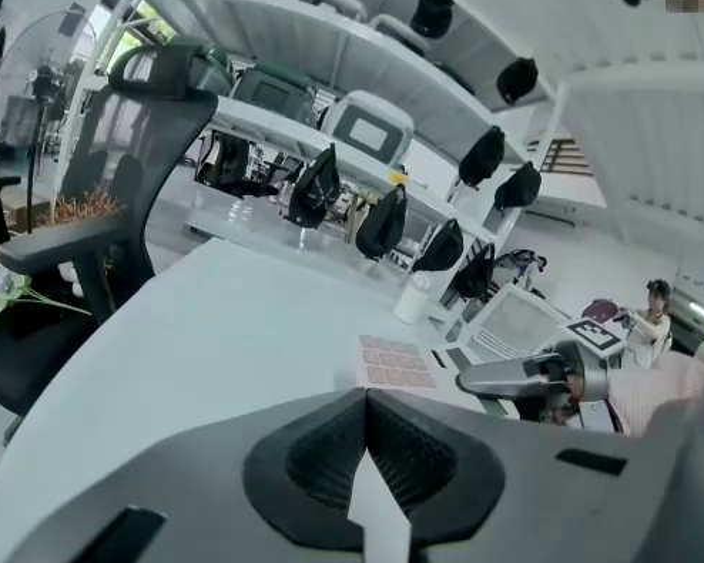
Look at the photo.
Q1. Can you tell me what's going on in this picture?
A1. A gripper's camera looks over a pale table in a bright room, with a black office chair on the left, shelves hung with dark cap-like items behind, and another gripper and a person on the right.

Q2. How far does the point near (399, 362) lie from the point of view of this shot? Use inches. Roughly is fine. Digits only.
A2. 8

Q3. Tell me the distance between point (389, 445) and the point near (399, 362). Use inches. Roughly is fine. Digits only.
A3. 4

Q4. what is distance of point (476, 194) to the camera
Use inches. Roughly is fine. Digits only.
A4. 50

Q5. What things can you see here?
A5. Office chair, white table, shelves, black caps or bags, grippers, a person

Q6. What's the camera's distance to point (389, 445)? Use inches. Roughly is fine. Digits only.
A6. 3

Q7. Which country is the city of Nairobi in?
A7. Kenya

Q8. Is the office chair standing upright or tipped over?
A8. Standing upright

